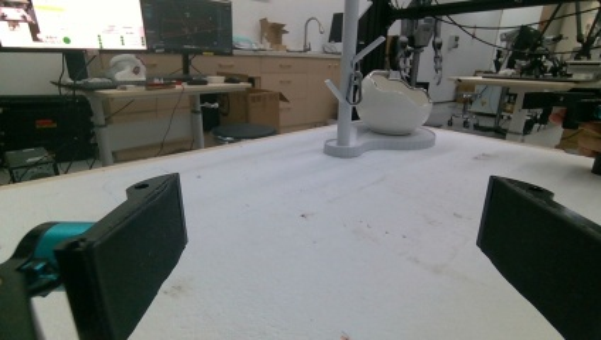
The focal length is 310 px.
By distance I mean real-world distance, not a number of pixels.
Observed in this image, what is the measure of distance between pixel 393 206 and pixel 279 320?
0.595ft

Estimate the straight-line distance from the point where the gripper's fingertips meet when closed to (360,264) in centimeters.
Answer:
12.6

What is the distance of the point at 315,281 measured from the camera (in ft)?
0.66

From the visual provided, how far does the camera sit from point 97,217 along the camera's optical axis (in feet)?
0.88

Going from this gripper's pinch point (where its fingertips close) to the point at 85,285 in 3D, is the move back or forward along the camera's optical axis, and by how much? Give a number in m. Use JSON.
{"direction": "back", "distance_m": 0.056}

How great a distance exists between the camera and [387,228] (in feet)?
0.88

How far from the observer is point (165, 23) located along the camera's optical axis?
1.64 meters

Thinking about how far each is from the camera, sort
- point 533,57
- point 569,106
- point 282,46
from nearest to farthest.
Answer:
point 569,106 < point 533,57 < point 282,46

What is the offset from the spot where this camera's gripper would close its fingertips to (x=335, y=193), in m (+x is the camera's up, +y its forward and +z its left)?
(-0.018, 0.222, -0.028)

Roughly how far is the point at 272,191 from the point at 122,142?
1.85 meters

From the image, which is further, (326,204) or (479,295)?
(326,204)

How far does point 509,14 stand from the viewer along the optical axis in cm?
317.1

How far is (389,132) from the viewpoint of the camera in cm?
54.7

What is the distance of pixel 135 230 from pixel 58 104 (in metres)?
2.65

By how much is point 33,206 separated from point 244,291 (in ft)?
0.79

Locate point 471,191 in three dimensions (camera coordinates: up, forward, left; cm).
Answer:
(-2.5, 35.1, -19.5)

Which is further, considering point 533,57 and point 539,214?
point 533,57

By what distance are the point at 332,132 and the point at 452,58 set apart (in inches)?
182.27

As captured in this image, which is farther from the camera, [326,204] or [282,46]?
[282,46]

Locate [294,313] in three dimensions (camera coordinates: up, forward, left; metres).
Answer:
(-0.082, 0.174, 0.004)

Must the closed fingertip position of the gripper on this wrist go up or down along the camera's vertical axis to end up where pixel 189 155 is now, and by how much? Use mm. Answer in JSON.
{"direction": "up", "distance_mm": 29}

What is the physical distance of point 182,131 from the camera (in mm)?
2075

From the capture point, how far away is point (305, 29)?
3.42 metres

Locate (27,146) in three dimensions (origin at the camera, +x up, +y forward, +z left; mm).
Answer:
(159, 2059, 1843)

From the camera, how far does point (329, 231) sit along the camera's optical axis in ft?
0.85

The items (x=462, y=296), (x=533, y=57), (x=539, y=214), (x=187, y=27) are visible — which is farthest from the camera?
(x=533, y=57)

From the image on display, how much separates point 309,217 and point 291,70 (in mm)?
2977
